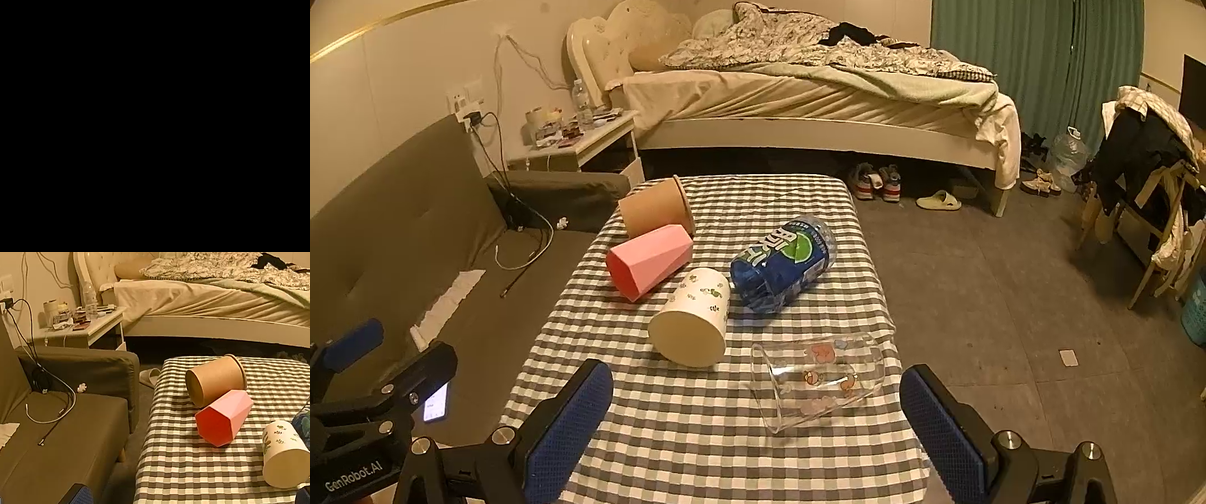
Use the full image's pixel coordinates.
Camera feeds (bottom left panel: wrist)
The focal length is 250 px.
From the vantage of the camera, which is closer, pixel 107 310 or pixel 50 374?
pixel 50 374

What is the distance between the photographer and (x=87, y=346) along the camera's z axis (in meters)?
1.131

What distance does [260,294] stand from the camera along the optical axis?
1330 millimetres

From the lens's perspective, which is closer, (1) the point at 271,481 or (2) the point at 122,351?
(1) the point at 271,481

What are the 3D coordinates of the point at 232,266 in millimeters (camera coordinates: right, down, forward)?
(546, -863, 1662)

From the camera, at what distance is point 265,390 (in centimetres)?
48.8

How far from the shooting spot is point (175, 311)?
1.508m

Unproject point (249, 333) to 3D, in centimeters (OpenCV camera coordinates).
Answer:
(57.0, -29.0, 142.5)

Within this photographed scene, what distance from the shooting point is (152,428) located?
40.7 cm

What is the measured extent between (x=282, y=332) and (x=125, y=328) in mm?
995

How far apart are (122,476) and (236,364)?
2.332 feet

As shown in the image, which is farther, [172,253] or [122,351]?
[172,253]

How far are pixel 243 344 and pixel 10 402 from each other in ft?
4.732

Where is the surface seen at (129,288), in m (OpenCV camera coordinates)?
(-0.180, -0.585, 1.529)

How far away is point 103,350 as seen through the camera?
0.936 m

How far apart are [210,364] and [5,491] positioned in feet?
2.025

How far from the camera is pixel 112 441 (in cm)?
76.1

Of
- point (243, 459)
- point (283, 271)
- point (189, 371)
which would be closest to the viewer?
point (243, 459)

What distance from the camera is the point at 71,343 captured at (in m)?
1.118

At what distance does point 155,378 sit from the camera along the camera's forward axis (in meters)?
1.523

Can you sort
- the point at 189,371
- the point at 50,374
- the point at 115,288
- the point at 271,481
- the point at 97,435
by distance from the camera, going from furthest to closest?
the point at 115,288 > the point at 50,374 > the point at 97,435 > the point at 189,371 > the point at 271,481

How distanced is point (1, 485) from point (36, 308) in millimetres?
974

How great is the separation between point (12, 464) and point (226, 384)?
25.26 inches
